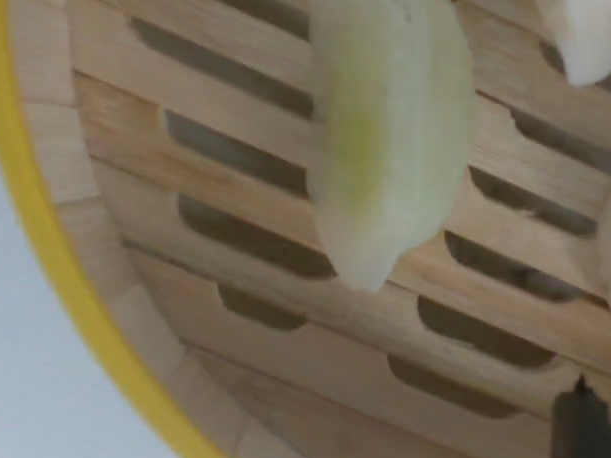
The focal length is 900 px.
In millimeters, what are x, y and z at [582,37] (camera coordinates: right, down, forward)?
(50, -35, 162)

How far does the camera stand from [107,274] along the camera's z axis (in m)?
0.16

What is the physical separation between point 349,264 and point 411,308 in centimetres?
2.4

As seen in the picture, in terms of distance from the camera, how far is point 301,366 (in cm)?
18.6

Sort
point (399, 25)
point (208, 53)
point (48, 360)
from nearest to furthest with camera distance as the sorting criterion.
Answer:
point (399, 25)
point (208, 53)
point (48, 360)

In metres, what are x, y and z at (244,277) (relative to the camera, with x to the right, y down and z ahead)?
(-0.012, 0.010, 0.185)

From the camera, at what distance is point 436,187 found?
164 millimetres

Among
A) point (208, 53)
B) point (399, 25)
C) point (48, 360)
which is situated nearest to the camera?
point (399, 25)

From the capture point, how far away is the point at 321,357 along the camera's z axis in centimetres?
18.6

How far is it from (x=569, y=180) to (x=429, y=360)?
0.153 feet

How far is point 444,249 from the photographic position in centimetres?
18.2

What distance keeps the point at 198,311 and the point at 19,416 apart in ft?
0.21

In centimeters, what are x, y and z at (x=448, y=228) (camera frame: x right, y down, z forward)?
(2.9, 0.0, 18.1)

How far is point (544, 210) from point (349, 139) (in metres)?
0.05

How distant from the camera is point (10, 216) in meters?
0.21

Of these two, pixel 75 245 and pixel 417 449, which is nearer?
pixel 75 245

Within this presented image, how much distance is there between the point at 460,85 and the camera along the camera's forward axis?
0.17 meters

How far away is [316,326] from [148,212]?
0.133ft

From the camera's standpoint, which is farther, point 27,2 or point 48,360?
point 48,360

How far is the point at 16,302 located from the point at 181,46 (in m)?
0.08

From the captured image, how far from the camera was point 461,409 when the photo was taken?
0.611ft

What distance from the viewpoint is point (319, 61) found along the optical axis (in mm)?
166
